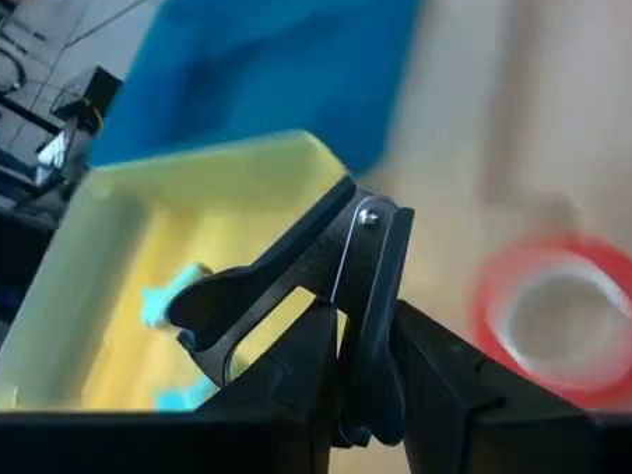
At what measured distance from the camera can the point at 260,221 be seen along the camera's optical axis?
31.2 cm

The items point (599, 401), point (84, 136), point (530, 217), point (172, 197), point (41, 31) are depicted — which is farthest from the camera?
point (41, 31)

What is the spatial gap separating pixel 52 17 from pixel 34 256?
10.238 ft

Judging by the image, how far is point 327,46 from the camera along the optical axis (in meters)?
0.355

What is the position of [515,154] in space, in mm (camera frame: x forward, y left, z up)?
(220, -97, 40)

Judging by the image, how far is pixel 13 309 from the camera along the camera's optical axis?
2.340m

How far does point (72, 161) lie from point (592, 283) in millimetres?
3339

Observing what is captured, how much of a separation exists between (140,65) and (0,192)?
3.096m

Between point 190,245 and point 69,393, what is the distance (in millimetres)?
156

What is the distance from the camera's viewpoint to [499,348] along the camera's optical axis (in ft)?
0.538

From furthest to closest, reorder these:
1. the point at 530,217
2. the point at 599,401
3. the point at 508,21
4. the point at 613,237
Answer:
1. the point at 508,21
2. the point at 530,217
3. the point at 613,237
4. the point at 599,401

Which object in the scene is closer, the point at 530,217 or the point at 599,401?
the point at 599,401

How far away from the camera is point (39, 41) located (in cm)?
412.8

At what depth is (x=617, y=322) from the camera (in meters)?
0.166

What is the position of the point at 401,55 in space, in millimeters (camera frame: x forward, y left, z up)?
(293, -56, 118)

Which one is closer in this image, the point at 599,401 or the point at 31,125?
the point at 599,401

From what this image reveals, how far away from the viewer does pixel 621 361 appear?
140 mm

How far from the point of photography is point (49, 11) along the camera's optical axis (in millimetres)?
4310

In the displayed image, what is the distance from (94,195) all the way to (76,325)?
0.109 m

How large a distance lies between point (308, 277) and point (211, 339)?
1.11 inches

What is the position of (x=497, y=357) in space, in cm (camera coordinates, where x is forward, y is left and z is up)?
(16.4, -6.6, -4.4)

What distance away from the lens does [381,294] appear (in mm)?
95
